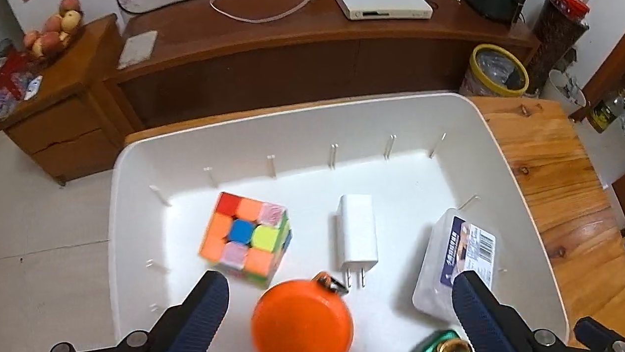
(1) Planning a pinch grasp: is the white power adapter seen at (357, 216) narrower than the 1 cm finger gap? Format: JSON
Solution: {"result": false}
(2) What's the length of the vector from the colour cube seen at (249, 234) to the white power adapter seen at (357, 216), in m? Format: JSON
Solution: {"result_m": 0.083}
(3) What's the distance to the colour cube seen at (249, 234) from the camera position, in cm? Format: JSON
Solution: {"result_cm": 21.3}
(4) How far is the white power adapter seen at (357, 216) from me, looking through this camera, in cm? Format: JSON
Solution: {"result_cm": 23.8}
